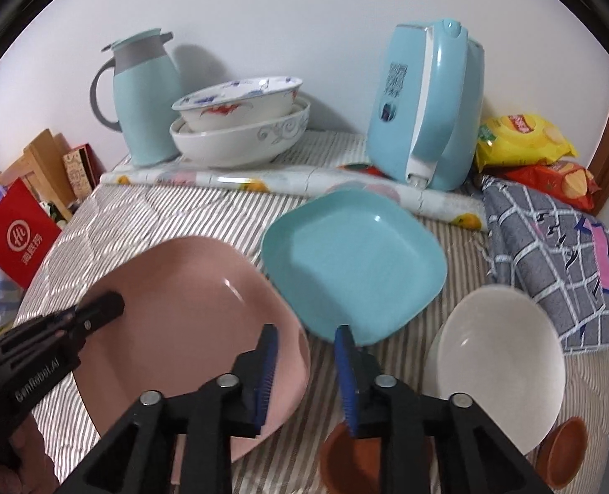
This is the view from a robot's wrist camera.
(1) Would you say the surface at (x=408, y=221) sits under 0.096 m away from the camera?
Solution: nope
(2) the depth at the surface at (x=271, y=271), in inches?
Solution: around 7.9 in
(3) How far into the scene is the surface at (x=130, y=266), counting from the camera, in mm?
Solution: around 145 mm
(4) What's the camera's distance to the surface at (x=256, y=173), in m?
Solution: around 0.289 m
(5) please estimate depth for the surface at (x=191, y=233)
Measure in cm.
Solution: around 26.5 cm
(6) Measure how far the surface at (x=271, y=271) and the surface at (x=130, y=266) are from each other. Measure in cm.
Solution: around 10.7 cm
